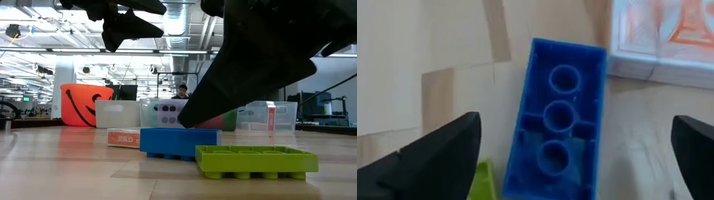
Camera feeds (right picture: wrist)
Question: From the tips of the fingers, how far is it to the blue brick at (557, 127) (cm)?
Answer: Around 1.6 cm, I'd say.

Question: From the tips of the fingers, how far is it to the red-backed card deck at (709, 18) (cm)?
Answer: Around 8.7 cm, I'd say.

